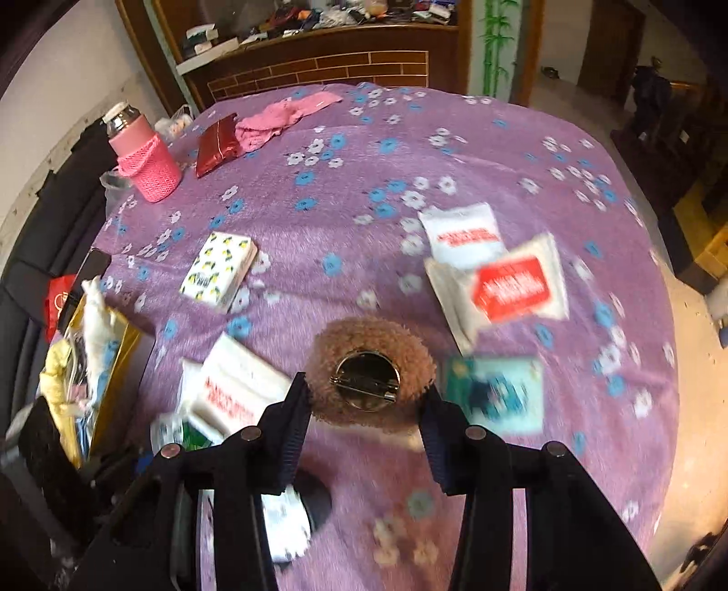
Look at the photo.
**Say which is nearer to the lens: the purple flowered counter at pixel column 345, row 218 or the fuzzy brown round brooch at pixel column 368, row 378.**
the fuzzy brown round brooch

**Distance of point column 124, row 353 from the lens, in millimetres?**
193mm

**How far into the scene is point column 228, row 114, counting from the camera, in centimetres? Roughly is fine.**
43cm

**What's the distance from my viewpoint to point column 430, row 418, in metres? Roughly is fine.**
0.09m

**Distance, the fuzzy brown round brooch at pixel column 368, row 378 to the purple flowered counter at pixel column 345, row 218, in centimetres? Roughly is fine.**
21cm

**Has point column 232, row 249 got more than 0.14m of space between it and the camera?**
yes

